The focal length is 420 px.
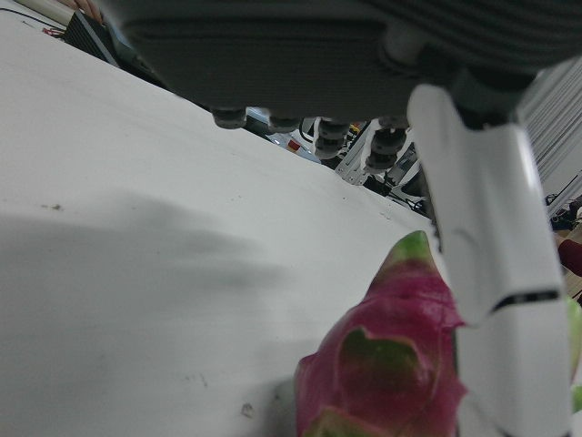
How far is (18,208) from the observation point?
0.661 ft

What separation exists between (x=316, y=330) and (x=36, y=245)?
0.172 meters

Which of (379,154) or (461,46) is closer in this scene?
(461,46)

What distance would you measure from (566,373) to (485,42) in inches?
2.13

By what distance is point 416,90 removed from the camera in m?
0.084

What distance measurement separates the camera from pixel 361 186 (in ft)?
2.869

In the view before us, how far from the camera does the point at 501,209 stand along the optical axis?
71 mm

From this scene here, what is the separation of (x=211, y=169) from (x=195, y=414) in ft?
0.896

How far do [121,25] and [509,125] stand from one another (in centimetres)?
7.4

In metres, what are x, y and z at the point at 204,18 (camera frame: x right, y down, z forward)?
(-0.016, -0.036, 0.077)

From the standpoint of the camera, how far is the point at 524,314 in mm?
68

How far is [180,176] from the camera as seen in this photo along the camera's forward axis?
35.0 centimetres

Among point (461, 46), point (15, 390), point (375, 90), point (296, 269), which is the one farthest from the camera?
point (296, 269)

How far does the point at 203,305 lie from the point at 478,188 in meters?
0.184

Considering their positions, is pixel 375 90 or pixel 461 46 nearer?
pixel 461 46

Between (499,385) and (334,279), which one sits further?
(334,279)

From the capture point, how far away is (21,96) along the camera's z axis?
295mm

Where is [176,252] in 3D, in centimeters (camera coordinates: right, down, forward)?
(-7.0, 2.2, 25.5)

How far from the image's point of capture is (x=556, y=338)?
68 millimetres

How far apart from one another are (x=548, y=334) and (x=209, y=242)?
24.3 centimetres

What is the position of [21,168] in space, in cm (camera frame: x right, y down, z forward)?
(-14.7, -2.6, 22.8)

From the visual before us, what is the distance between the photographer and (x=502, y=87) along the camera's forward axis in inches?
2.75

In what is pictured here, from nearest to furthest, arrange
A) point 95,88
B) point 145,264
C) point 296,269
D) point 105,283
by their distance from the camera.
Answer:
point 105,283
point 145,264
point 296,269
point 95,88
